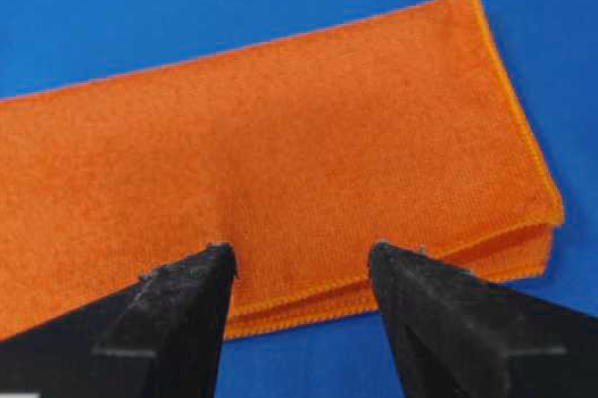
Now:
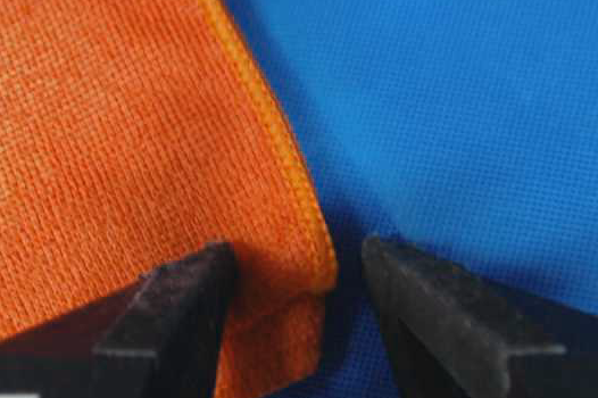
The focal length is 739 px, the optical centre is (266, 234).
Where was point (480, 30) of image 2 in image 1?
out of view
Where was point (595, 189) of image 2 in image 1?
out of view
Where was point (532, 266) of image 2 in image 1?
out of view
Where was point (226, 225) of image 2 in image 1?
[511, 211]
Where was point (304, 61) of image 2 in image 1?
[550, 158]
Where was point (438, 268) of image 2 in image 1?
on the gripper
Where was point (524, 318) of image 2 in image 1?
on the gripper
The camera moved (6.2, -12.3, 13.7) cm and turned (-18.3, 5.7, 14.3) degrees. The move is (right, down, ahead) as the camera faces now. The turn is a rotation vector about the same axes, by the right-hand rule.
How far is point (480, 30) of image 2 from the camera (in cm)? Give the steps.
Same point in image 1: out of view, so can't triangulate
Depth by eye ≈ 17.0 cm
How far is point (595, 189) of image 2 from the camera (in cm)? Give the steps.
Same point in image 1: out of view, so can't triangulate
Depth by eye ≈ 15.9 cm
